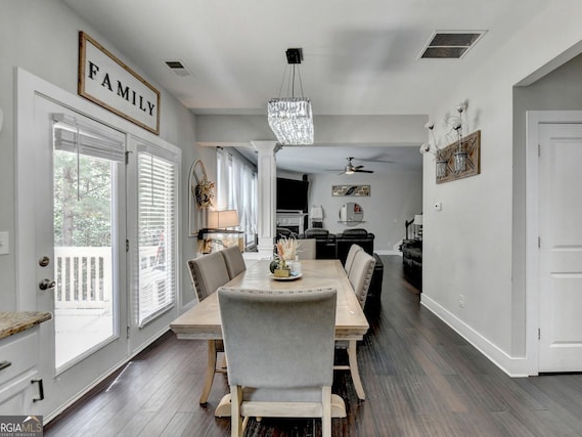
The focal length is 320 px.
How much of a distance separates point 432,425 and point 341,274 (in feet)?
4.22

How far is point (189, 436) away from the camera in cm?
192

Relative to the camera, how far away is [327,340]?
4.78 feet

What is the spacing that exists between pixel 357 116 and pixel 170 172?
8.66ft

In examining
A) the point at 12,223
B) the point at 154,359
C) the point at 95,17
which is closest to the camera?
the point at 12,223

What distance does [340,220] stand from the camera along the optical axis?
1069 centimetres

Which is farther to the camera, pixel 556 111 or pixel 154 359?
pixel 154 359

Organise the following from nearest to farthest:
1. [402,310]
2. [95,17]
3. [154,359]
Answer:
[95,17] < [154,359] < [402,310]

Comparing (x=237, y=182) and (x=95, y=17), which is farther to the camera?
(x=237, y=182)

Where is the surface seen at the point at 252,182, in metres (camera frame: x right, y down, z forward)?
(-1.08, -1.01, 9.01)

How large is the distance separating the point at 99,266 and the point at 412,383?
265cm

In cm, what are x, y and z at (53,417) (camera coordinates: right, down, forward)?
(-154, 129, 215)

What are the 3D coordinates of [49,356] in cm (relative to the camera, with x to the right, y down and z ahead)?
(-155, 89, 212)

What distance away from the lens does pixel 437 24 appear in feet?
7.65

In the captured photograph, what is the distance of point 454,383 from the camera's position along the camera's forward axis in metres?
2.42

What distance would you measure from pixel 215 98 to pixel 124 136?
144 centimetres

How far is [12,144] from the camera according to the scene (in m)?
1.87

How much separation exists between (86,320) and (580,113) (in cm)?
424

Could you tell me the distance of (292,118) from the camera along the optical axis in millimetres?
2962

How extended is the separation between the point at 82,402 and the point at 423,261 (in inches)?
165

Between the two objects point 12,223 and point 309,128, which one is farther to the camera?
point 309,128

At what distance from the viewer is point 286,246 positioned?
9.36ft

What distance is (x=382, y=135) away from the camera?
4.50 m
